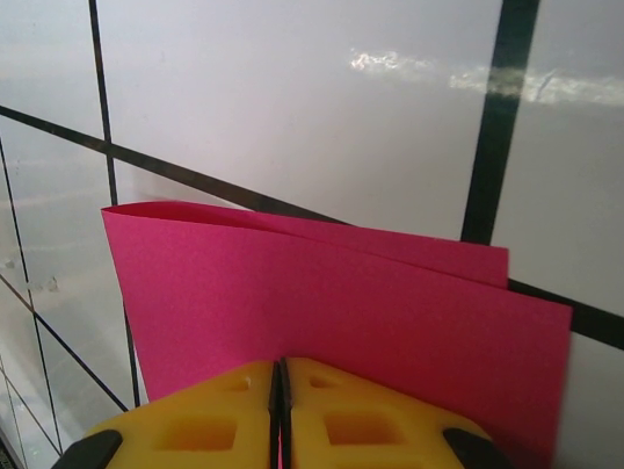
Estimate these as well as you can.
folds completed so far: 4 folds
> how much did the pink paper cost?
i can't tell what it cost just from the photo.
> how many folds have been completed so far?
4 folds have been completed so far.
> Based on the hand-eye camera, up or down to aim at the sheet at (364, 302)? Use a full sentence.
Pointing the TCP at the sheet at (364, 302) means moving it in the image up.
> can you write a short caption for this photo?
a yellow gripper reaches toward a folded pink sheet on a white surface with dark lines.
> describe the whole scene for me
a folded, bright pink sheet lies on a shiny white surface crossed by dark lines. the yellow jaws of a gripper poke in from the bottom of the view. some light reflects off the surface near the top right.
